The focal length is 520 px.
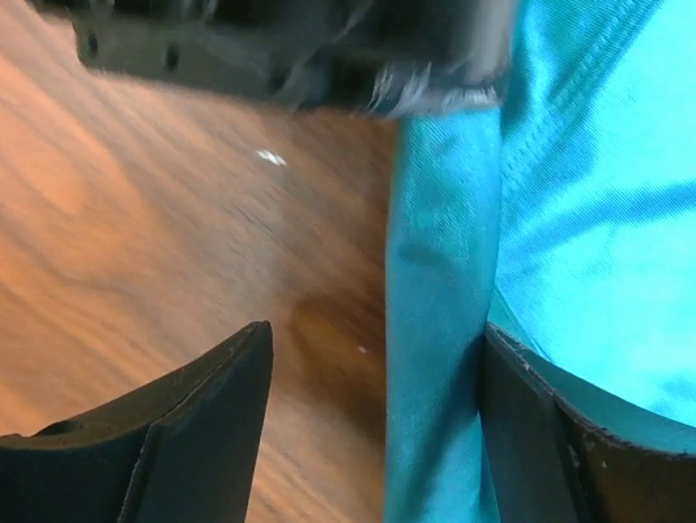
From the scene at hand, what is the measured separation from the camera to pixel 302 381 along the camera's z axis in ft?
0.569

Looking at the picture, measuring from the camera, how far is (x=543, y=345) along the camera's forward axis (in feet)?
0.531

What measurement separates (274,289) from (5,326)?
9.7 cm

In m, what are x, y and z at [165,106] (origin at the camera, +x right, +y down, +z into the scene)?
(-0.056, -0.048, 0.161)

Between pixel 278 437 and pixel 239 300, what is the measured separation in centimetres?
5.0

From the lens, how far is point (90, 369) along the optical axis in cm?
18.2

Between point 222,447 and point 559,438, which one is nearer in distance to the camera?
point 559,438

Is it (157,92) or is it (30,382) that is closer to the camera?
(157,92)

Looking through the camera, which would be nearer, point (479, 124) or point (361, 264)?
point (479, 124)

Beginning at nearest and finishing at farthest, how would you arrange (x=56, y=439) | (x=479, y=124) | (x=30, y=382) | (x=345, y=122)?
(x=56, y=439), (x=479, y=124), (x=345, y=122), (x=30, y=382)

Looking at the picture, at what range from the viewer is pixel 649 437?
0.068 m

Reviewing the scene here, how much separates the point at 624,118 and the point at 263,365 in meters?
0.125

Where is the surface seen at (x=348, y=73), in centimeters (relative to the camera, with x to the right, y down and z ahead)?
(0.0, -2.3, 6.3)

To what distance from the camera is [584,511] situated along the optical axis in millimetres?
68

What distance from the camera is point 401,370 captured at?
141 mm

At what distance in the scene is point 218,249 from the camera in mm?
168

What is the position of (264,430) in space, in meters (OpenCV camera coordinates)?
(-0.029, 0.059, 0.179)

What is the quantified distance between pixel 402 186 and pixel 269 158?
1.86 inches

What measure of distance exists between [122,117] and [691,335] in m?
0.192

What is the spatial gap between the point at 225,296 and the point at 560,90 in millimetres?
121

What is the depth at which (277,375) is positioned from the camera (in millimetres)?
174

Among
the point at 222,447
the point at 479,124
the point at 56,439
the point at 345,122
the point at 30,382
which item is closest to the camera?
the point at 56,439

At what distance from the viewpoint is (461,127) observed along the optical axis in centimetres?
13.0
